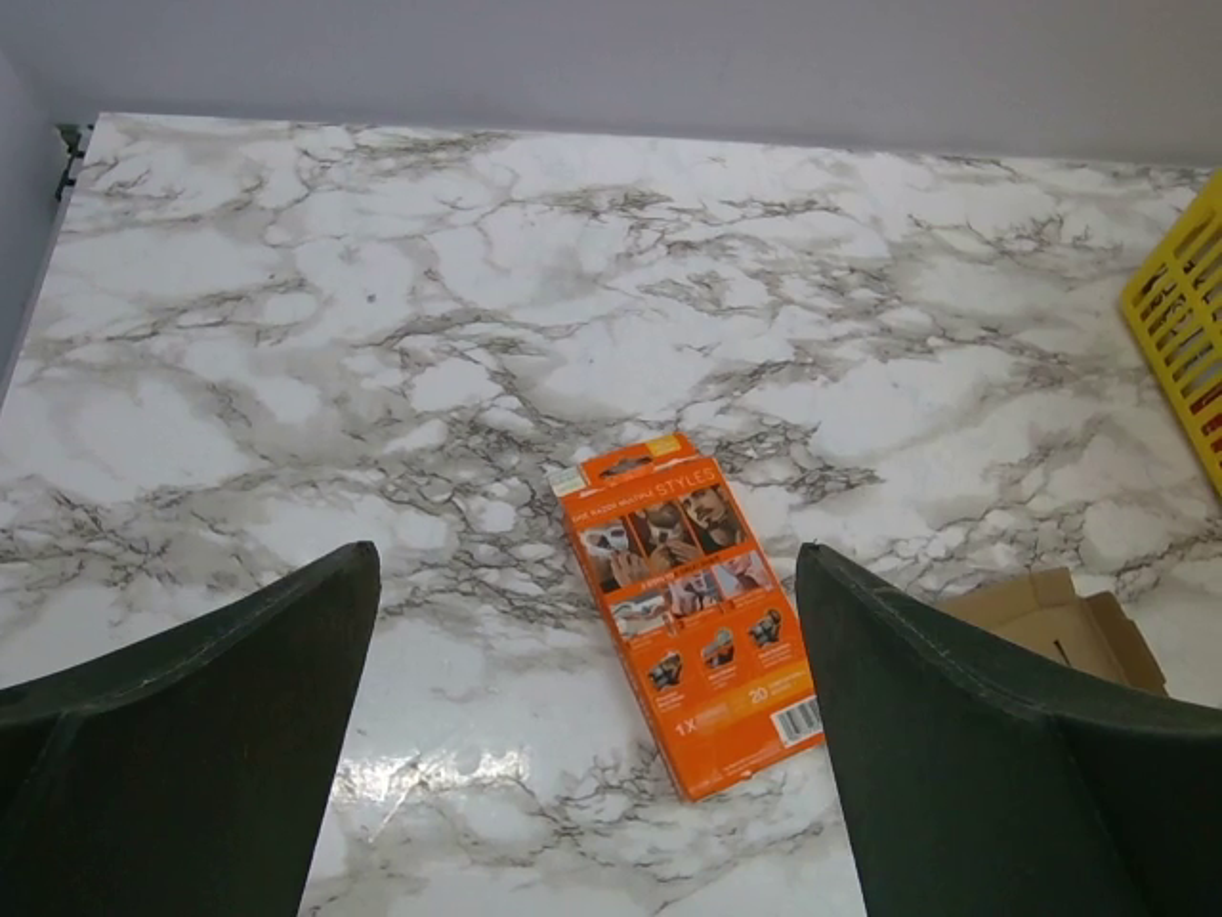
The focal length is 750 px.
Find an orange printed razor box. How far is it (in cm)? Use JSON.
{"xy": [697, 612], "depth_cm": 41.5}
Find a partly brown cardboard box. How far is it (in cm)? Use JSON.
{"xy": [1089, 635], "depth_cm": 45.7}
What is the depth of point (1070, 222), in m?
0.65
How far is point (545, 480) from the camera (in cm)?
46.9
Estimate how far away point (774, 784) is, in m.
0.40
